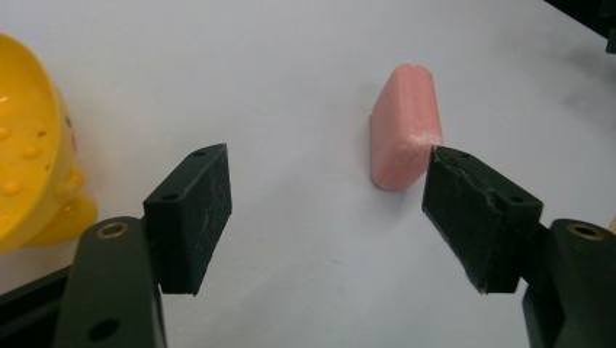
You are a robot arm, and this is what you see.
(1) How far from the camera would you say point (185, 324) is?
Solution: approximately 15.7 centimetres
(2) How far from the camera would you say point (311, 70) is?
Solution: approximately 27.6 centimetres
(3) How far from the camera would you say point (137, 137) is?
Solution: approximately 20.8 centimetres
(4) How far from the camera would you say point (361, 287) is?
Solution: approximately 18.4 centimetres
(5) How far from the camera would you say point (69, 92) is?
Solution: approximately 21.7 centimetres
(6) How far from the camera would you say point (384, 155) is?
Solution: approximately 20.3 centimetres
